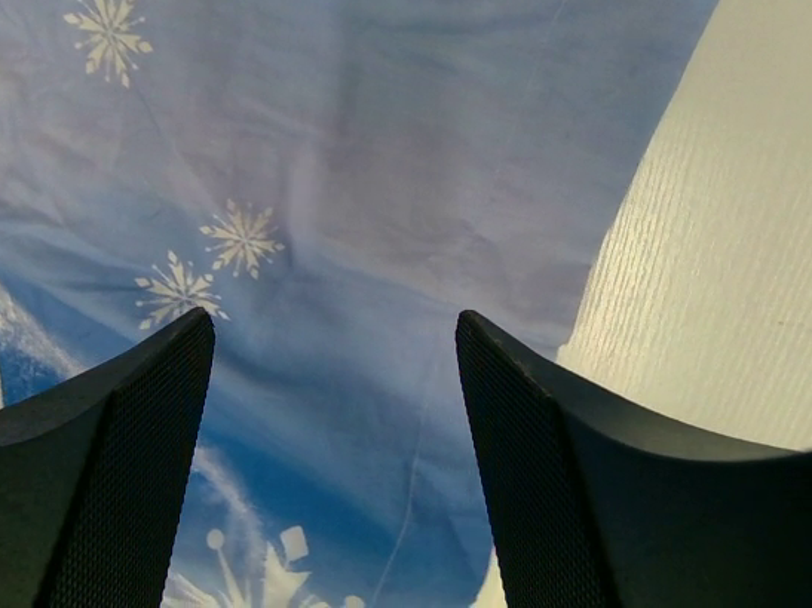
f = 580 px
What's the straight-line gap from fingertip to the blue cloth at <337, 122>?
10.7cm
